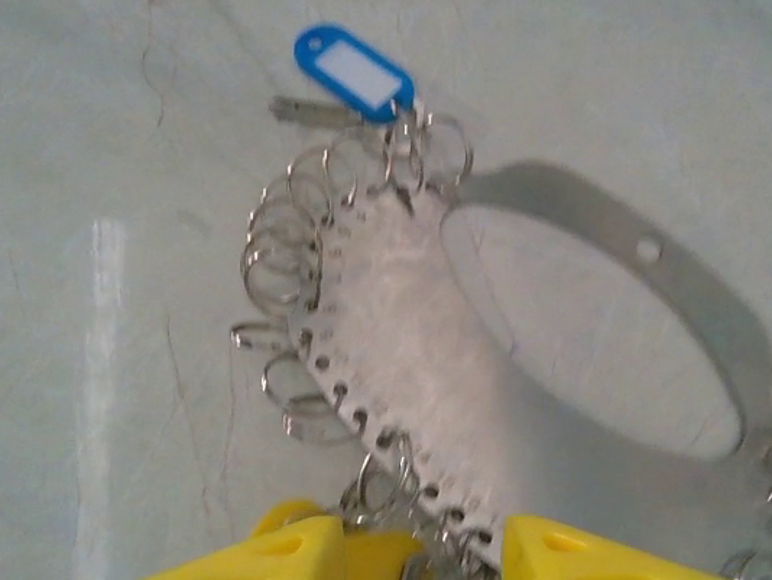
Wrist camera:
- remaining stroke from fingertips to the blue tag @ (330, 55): 0.15 m
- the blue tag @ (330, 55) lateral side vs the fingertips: left
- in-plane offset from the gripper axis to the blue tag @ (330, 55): 0.03 m to the left, 0.07 m up
